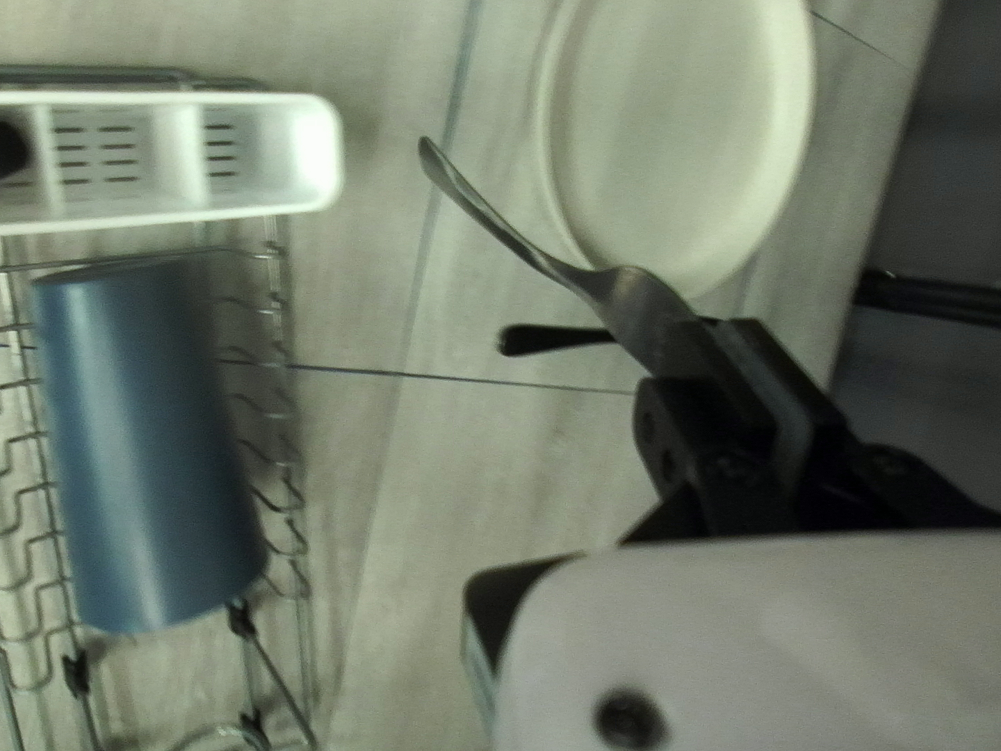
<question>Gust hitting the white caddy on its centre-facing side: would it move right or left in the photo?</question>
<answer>Left</answer>
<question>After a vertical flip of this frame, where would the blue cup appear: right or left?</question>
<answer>Left</answer>
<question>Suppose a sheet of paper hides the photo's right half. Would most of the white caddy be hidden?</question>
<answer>No</answer>
